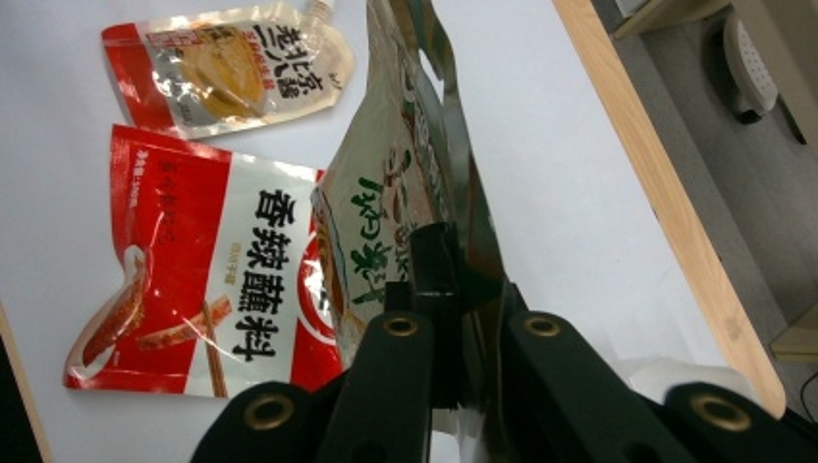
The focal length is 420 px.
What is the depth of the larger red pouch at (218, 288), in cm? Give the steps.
Real span ≈ 15.0 cm
Edges: (197, 394), (245, 156)
Apparent span = √((245 − 197)² + (394 − 156)²) = 243 px
Depth = focal length × real span / apparent span = 420 × 15.0 / 243 = 25.9 cm
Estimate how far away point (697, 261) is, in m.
0.449
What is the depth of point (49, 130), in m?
0.252
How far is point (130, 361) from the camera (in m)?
0.222
